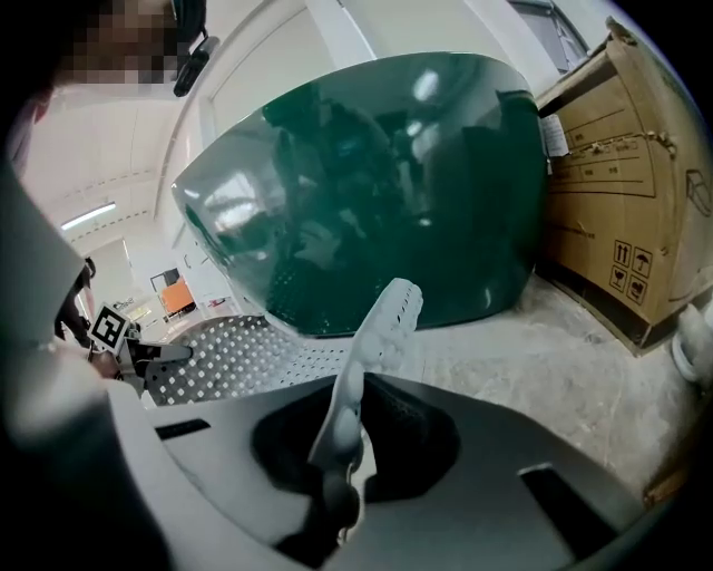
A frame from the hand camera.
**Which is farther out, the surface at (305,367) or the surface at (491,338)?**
Looks like the surface at (305,367).

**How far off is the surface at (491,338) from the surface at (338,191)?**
About 41.0 cm, straight-line.

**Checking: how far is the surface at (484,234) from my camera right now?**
That's 24.5 cm.

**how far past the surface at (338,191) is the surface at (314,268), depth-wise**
Roughly 9.4 cm farther from the camera.

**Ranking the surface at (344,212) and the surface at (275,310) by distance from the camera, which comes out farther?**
The surface at (275,310) is further away.

